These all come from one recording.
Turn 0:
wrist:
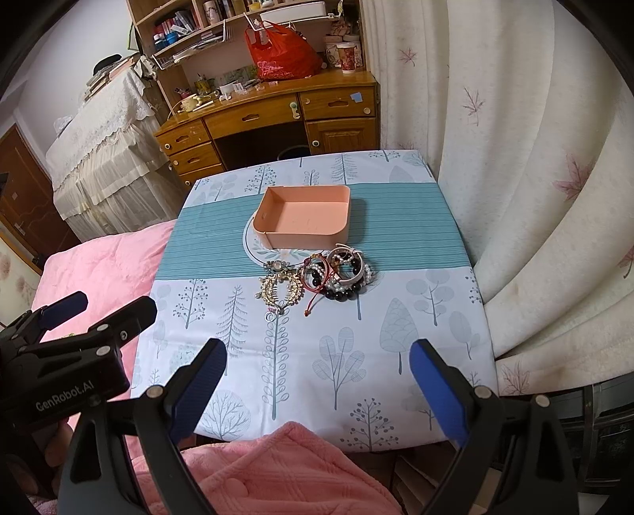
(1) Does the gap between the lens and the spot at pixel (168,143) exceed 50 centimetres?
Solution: Yes.
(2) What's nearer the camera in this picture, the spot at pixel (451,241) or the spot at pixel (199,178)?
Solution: The spot at pixel (451,241).
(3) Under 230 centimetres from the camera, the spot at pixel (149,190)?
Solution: Yes.
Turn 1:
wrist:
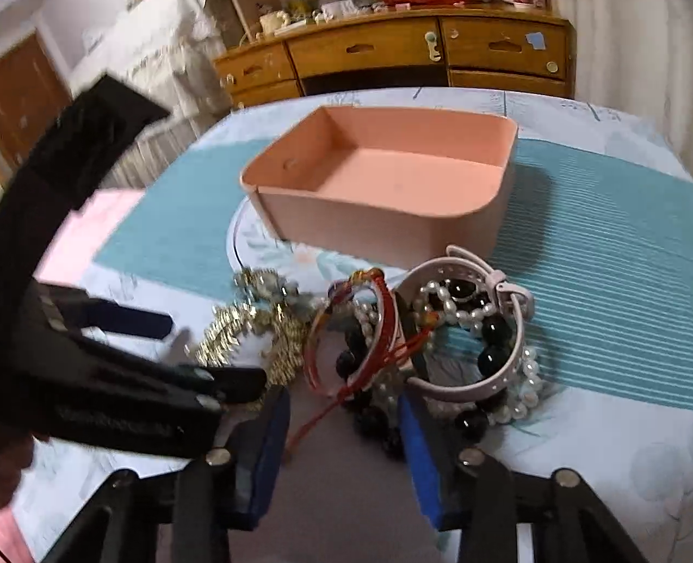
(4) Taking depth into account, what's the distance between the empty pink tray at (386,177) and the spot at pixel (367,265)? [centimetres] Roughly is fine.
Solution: About 9 centimetres.
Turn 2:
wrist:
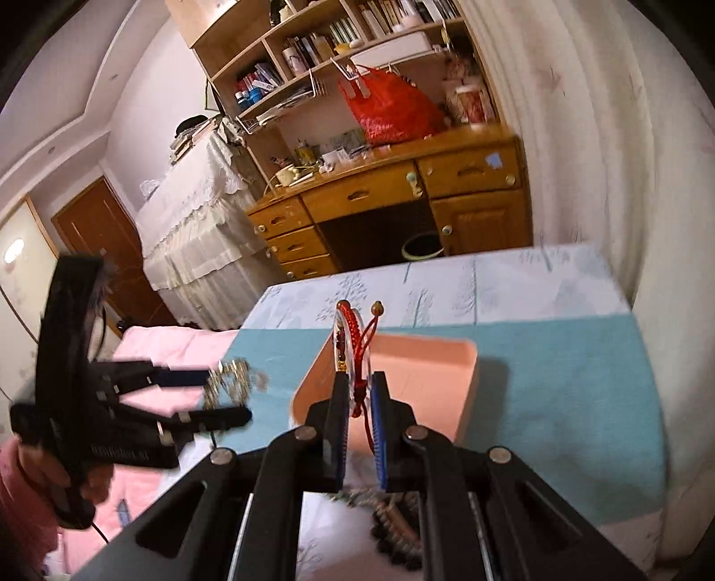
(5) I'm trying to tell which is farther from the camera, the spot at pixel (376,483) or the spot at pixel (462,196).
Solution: The spot at pixel (462,196).
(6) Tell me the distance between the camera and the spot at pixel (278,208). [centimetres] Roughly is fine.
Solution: About 112 centimetres.
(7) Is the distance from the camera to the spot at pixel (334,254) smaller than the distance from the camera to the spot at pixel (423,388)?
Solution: No.
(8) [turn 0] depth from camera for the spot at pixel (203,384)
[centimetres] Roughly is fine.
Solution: About 9 centimetres.
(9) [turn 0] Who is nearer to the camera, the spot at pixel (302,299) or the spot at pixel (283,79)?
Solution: The spot at pixel (302,299).
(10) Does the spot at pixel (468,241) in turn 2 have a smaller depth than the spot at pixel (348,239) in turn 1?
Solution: No.
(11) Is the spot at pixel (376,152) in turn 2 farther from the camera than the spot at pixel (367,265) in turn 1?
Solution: Yes.
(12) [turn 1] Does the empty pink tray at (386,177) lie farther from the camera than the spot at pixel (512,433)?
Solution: Yes.
